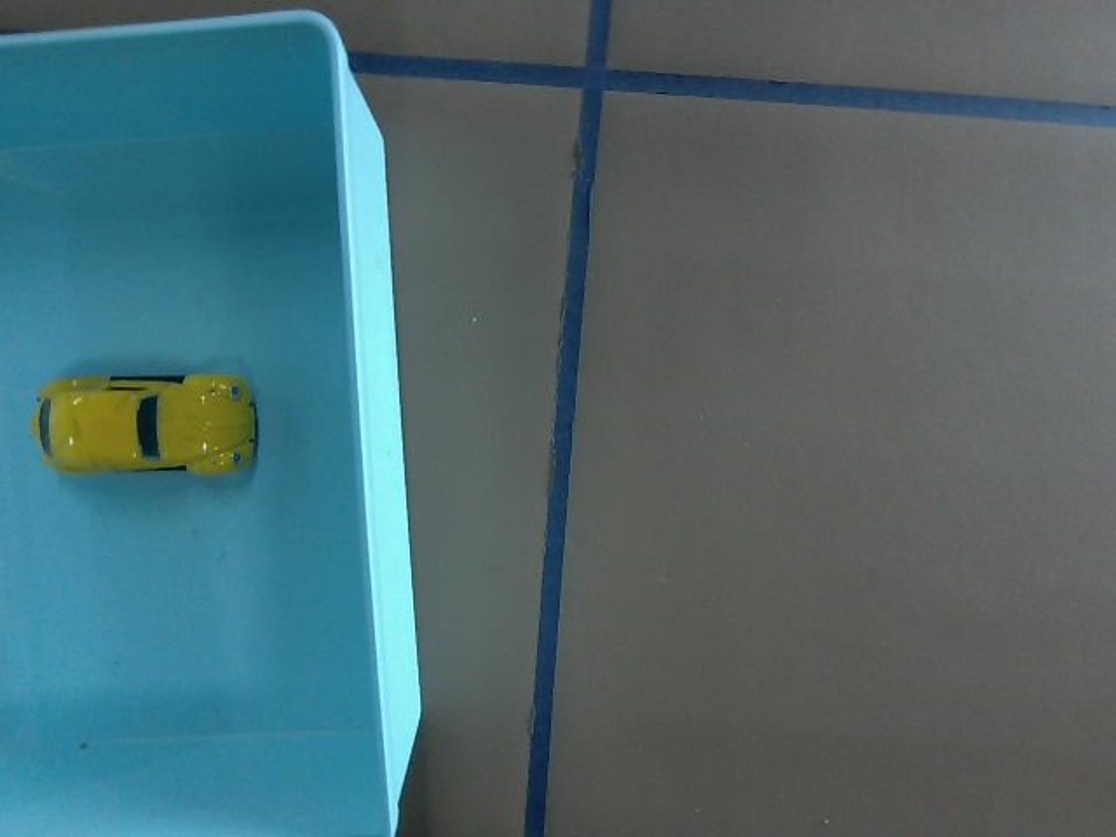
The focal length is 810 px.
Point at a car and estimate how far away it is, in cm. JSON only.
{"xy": [122, 422], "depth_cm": 38.1}
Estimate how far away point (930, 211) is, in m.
0.395
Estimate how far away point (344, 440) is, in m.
0.408
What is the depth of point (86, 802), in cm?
37.4
